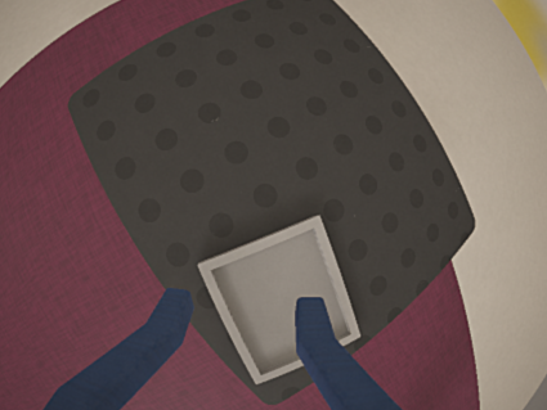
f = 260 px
Along the viewing direction, how far away is point (442, 124) in mm? Reply in plain English.
Answer:
Approximately 1370 mm.
Who's farther from the camera here, point (268, 274) or point (380, 37)? Reply in plain English.
Answer:
Point (380, 37) is more distant.
Let me know the depth of the tray at (270, 292). [mm] Reply in plain English.
Answer:
The tray at (270, 292) sits about 188 mm away.
Report the depth value at point (292, 34). [mm] Reply in plain English.
Answer:
Approximately 209 mm.
Which is further into the scene, point (489, 112) or point (452, 238)? Reply in plain English.
Answer:
Point (489, 112) is more distant.
